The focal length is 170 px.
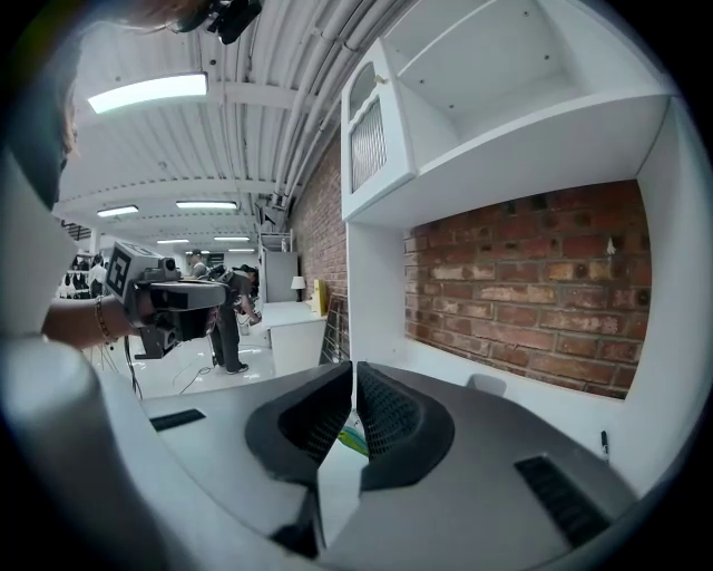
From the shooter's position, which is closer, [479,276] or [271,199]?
[479,276]

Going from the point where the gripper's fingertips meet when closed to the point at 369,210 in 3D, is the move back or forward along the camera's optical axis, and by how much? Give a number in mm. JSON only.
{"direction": "forward", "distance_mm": 326}

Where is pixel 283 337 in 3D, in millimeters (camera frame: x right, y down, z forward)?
(-570, 434, 1193)

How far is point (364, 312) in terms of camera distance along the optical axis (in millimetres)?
549

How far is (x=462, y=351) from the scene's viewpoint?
0.490 m

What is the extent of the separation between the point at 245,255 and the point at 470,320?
5.075 metres

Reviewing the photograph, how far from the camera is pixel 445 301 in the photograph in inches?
21.87

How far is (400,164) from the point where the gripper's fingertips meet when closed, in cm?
32.9

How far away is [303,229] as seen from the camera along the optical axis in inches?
92.84

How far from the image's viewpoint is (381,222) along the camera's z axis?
1.777ft

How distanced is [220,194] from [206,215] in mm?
992

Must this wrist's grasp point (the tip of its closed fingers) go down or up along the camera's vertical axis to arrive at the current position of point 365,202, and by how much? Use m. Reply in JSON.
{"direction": "up", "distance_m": 0.247}

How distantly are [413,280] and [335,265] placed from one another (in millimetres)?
816

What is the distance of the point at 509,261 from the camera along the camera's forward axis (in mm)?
365

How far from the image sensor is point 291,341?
1.219 metres

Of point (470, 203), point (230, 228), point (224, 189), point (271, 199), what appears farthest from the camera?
point (230, 228)

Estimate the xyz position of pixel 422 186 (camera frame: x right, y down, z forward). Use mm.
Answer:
(130, -189, 298)

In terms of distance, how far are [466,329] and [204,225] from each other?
492.9cm

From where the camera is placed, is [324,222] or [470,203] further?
[324,222]

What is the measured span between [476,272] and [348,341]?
97.4cm

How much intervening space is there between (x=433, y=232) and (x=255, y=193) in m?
3.364

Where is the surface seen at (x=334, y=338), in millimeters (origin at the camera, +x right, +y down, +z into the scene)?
(-171, 428, 1204)

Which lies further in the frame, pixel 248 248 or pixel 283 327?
pixel 248 248

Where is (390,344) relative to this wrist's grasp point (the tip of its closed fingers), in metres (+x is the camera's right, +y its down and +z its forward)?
(0.131, 0.186, 0.500)

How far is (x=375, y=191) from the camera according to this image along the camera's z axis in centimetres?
34.8

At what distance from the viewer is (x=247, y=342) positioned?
2278 millimetres

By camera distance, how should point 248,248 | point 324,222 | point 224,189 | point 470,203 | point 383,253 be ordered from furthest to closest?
point 248,248, point 224,189, point 324,222, point 383,253, point 470,203
